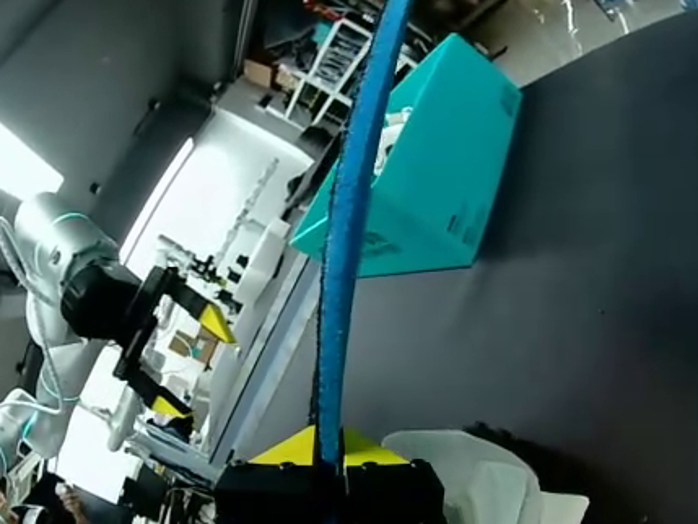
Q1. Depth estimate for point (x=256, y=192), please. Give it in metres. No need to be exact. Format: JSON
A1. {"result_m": 3.94}

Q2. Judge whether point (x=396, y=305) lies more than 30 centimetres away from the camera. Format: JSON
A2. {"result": true}

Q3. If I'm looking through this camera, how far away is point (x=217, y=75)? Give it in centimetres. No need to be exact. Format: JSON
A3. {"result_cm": 424}

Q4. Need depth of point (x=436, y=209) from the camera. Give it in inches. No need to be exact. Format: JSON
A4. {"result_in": 13}

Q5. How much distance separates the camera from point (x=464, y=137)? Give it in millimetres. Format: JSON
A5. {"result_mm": 359}

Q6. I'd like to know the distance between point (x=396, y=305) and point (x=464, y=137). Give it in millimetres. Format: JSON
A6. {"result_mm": 236}

